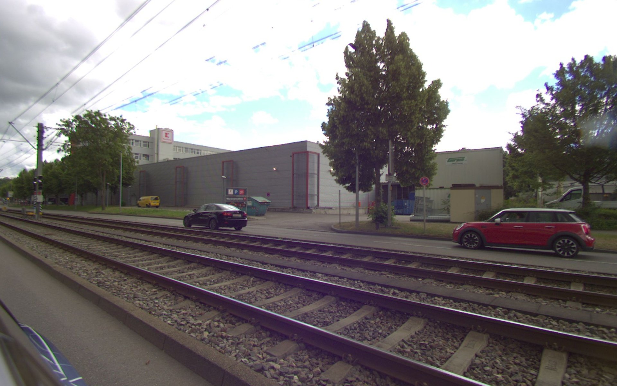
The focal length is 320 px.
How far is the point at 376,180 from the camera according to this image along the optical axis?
1912 centimetres

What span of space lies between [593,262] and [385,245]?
212 inches

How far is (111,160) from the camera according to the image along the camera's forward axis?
160 feet

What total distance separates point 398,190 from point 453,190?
39832mm

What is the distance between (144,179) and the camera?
70.0 meters

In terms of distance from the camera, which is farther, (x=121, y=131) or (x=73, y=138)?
(x=121, y=131)

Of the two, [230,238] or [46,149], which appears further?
[46,149]

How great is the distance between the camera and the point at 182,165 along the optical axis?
2427 inches

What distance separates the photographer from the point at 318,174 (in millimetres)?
44343

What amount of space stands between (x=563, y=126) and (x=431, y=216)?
989 centimetres

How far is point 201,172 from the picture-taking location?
57764 millimetres

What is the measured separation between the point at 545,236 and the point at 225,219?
1288 cm

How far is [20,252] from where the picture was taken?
8.78 meters

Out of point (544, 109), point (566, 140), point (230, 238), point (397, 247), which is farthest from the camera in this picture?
point (544, 109)

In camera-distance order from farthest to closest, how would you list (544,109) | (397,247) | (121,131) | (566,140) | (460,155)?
(121,131) → (460,155) → (544,109) → (566,140) → (397,247)

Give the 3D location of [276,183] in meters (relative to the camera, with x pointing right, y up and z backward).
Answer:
(-3.95, 1.24, -46.34)

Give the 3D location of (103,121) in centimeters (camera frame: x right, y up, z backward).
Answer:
(-2852, 981, -4577)

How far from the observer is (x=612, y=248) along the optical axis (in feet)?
28.7

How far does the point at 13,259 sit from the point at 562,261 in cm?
1378

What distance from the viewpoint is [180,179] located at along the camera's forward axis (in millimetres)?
61468

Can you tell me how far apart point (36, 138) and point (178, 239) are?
22.0m

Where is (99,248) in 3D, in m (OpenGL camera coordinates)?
(-6.15, -1.66, -9.67)

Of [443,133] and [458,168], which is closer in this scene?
[443,133]
